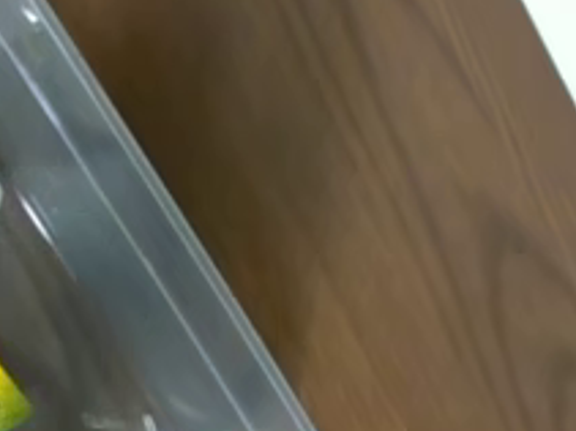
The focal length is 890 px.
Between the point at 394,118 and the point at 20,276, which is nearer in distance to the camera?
the point at 20,276

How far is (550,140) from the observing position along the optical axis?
1.834 ft

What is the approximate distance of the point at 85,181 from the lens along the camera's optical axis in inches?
12.76

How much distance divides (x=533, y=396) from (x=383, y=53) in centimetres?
20.4

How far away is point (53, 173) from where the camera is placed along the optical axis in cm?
33.8

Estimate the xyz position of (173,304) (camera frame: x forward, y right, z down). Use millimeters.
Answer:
(330, -43, 33)

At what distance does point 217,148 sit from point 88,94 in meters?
0.150

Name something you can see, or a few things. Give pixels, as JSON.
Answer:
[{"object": "clear tub", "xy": [85, 222]}]

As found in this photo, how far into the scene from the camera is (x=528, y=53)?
557 millimetres

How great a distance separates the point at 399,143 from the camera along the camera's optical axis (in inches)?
19.54

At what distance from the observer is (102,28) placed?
403 mm

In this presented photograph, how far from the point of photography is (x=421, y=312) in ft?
1.610

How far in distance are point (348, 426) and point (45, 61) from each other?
25.1 cm

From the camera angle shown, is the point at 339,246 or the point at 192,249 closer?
the point at 192,249

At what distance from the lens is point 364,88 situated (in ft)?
1.596

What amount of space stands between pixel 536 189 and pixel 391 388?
152 mm

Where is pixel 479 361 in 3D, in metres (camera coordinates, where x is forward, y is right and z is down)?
(0.508, 0.097, 0.077)

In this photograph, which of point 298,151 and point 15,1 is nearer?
point 15,1
